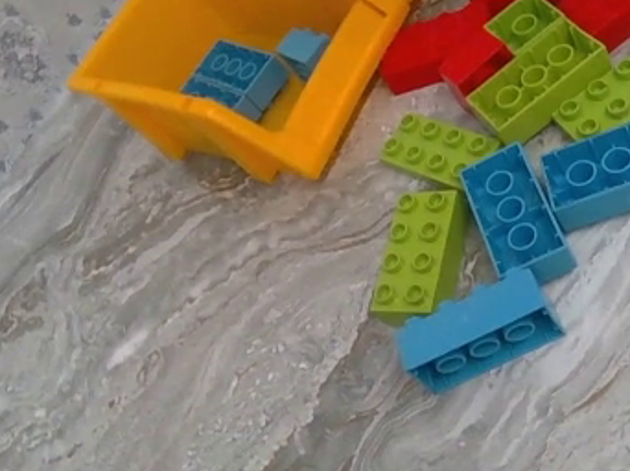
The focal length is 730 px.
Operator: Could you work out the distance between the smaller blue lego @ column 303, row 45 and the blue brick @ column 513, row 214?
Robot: Approximately 182 mm.
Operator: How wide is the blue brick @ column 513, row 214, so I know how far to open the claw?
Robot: Approximately 31 mm.
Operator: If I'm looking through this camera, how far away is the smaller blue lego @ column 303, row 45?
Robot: Approximately 430 mm.
